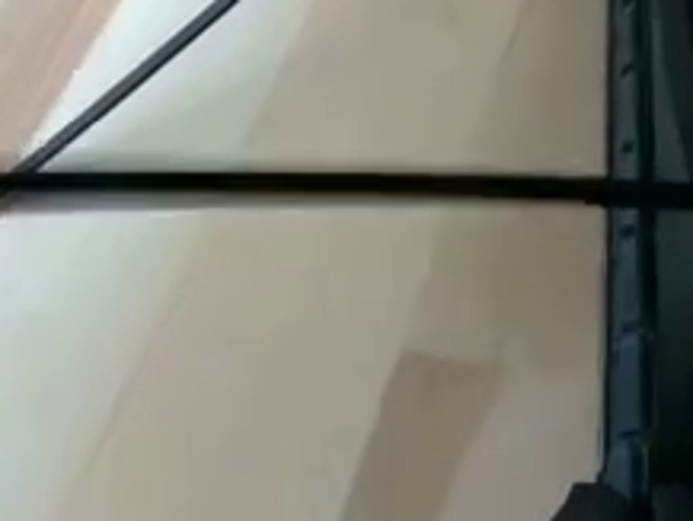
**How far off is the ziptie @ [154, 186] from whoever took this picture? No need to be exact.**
0.23 meters or so.

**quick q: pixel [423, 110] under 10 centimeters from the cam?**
no

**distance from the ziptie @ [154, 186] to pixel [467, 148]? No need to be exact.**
Looks like 0.07 meters.

